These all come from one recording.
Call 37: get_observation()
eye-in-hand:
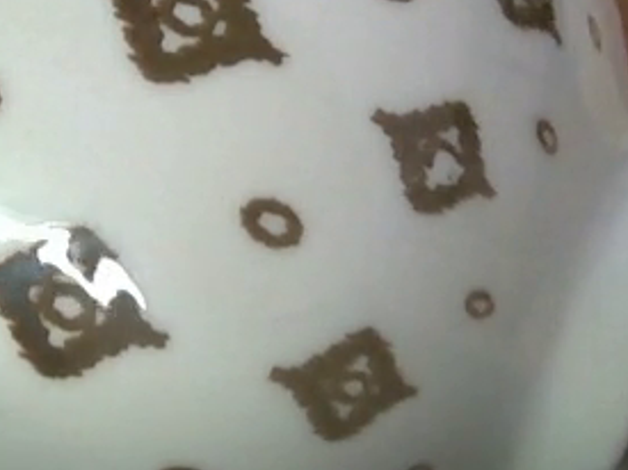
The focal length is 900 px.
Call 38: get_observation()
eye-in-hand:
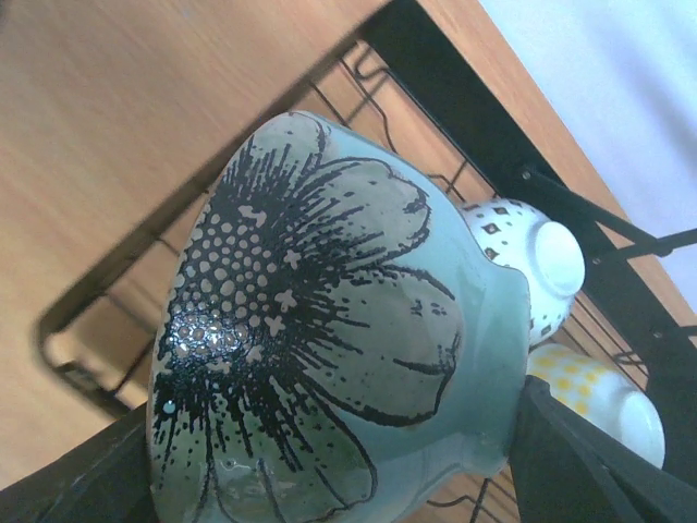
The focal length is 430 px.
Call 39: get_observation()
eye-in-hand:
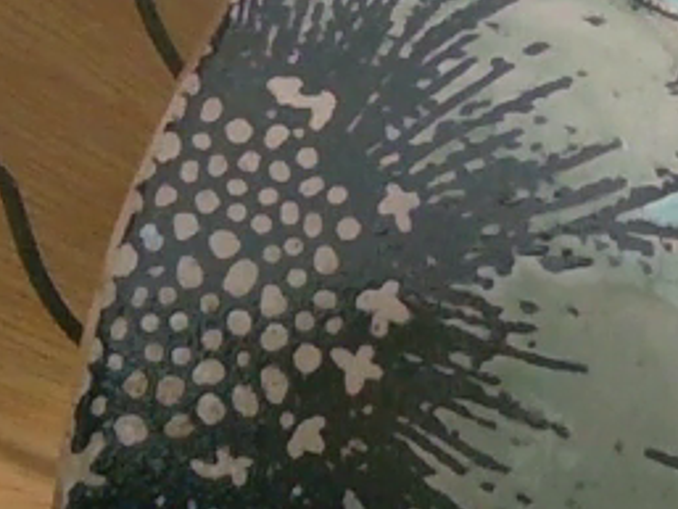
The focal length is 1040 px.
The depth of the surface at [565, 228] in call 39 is 7 centimeters.
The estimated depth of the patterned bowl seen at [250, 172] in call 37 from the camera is 6 centimeters.
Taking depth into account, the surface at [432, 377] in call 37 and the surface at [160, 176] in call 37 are 3 centimeters apart.
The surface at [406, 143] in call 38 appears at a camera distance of 33 centimeters.
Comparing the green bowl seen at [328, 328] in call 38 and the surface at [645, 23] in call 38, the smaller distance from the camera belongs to the green bowl seen at [328, 328] in call 38.
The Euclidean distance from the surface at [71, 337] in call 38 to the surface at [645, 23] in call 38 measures 50 centimeters.
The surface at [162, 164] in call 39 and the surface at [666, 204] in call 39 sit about 4 centimeters from each other.
